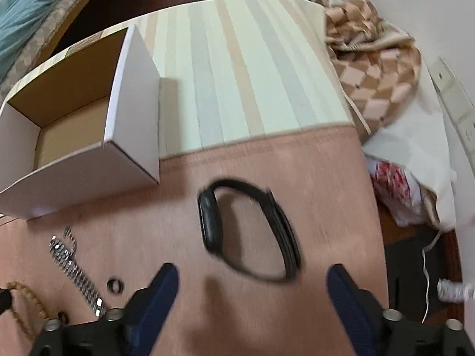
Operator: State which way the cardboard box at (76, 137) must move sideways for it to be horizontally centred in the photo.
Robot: right
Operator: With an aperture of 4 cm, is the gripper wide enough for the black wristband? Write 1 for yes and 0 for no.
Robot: 0
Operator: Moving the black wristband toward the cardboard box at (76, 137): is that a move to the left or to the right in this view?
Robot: left
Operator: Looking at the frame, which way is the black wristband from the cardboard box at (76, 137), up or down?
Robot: down
